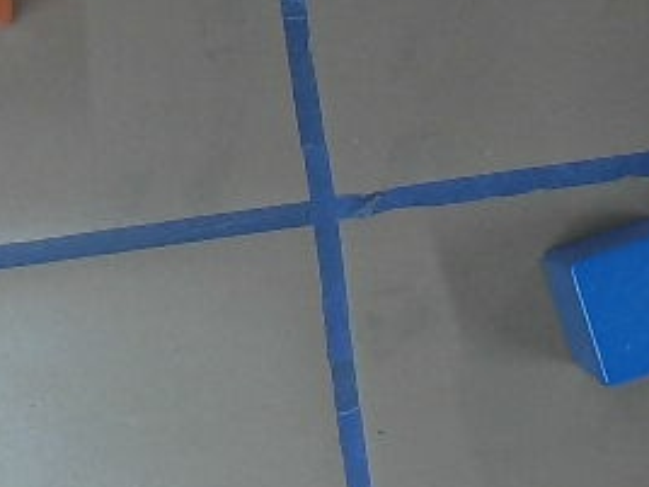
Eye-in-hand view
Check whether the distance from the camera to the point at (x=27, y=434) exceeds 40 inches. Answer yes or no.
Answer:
No
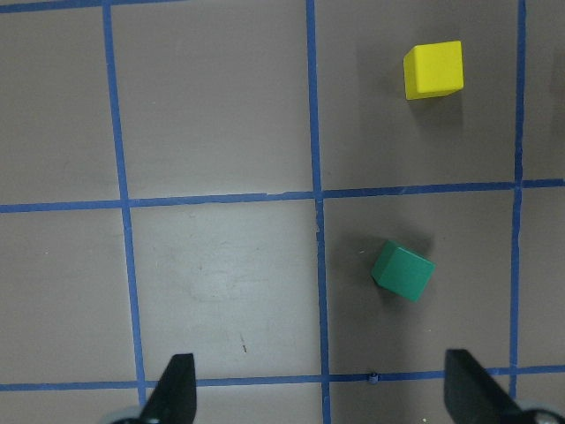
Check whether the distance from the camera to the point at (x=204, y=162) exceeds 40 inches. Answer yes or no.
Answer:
No
